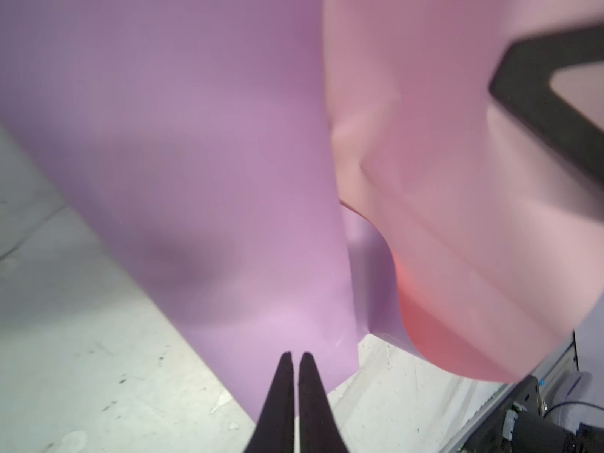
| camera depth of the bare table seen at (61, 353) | 13.4 cm |
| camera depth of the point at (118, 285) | 14.8 cm |
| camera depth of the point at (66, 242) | 13.7 cm |
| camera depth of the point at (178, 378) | 16.2 cm |
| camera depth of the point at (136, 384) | 15.0 cm |
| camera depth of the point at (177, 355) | 16.2 cm |
